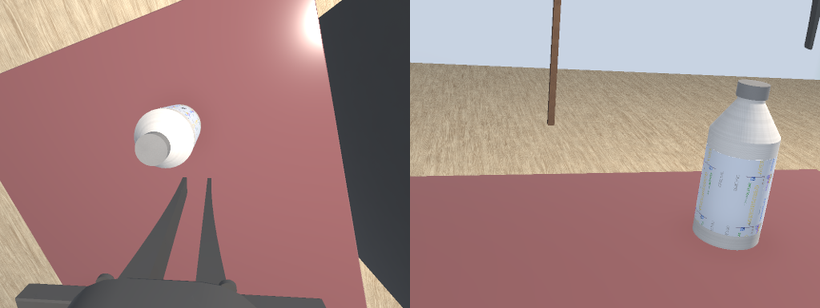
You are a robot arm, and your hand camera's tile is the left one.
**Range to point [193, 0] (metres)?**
approx. 0.296 metres

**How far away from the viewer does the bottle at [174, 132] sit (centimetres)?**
approx. 21.3 centimetres

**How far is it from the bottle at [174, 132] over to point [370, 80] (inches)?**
approx. 27.0 inches

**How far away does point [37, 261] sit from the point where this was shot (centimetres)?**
approx. 135.5 centimetres

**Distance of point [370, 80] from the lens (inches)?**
approx. 24.4 inches

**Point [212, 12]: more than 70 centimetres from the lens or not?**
no

